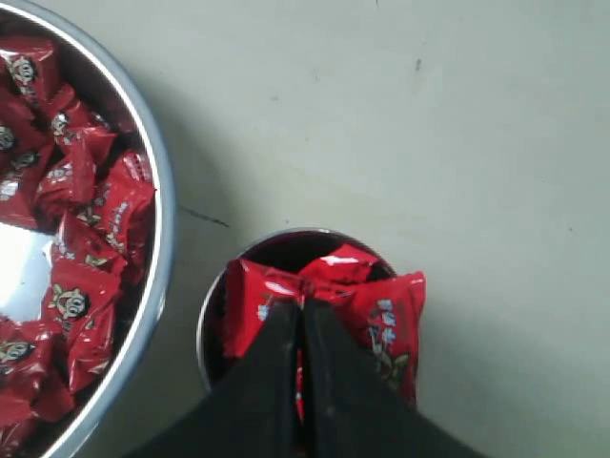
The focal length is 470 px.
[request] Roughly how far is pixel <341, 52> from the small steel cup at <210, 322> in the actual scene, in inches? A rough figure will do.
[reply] roughly 7 inches
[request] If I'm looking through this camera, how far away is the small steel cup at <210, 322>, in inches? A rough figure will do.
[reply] roughly 5 inches
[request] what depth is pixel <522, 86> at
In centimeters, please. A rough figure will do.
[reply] roughly 26 centimeters
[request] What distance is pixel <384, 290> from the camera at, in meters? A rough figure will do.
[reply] roughly 0.13 meters
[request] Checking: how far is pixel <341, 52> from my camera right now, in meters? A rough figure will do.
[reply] roughly 0.26 meters
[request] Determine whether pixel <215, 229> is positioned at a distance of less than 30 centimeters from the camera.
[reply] yes
